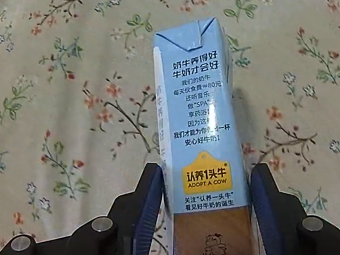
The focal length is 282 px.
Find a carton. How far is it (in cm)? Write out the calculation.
Position in the image: (201, 126)
Edges: (160, 153), (241, 146)
Size in pixels = √((241 − 160)² + (153 − 146)²) = 81 px
Actual size ≈ 3.4 cm
Distance from the camera = focal length × actual size / size in pixels = 282 × 3.4 / 81 = 11.8 cm
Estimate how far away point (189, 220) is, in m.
0.102
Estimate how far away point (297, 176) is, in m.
0.181
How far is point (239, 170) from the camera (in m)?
0.105
